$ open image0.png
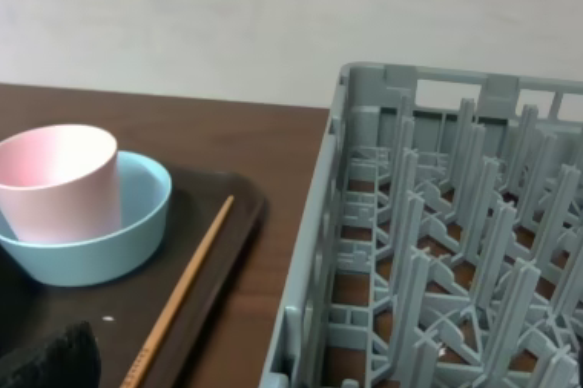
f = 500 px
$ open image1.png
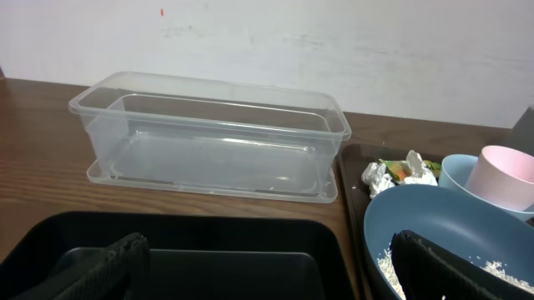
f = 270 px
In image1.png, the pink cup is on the right.
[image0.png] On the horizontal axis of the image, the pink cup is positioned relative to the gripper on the left.
